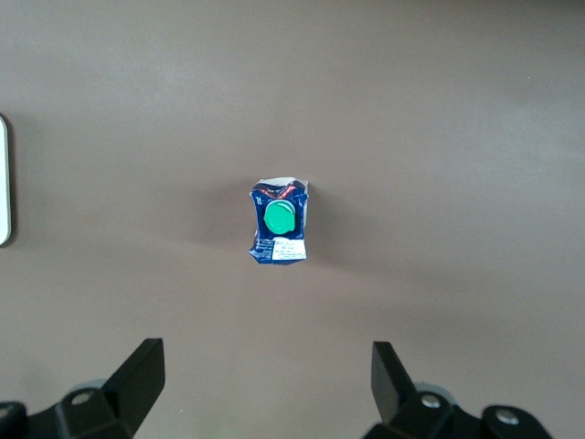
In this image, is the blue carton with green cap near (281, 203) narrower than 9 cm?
yes
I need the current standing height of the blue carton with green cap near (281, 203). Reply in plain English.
It's 20.0 cm tall.
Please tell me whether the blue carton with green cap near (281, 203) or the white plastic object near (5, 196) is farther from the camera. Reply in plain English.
Probably the white plastic object.
